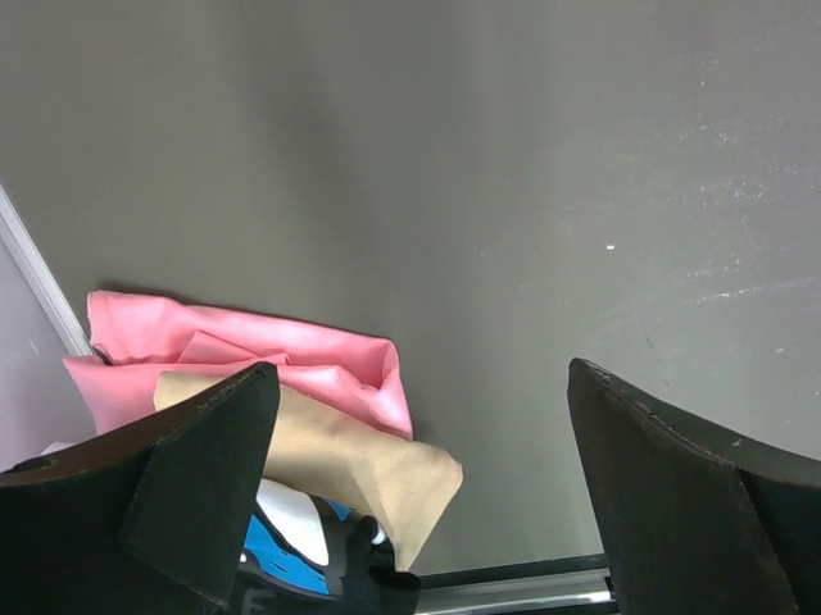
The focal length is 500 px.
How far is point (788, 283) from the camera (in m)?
0.27
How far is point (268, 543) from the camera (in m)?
0.24
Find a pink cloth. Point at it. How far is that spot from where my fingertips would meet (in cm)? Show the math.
Where the fingertips would meet: at (420, 372), depth ≈ 14.9 cm
Pink cloth: at (149, 336), depth ≈ 29.2 cm
Forward = object depth − fingertip depth = 29.2 − 14.9 = 14.3 cm
Right of the fingertips ≈ -15.8 cm
Down from the fingertips ≈ -0.3 cm
Distance = √(forward² + right² + down²) = √(14.3² + (-15.8)² + (-0.3)²) = 21.3 cm
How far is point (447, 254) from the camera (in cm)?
27.5
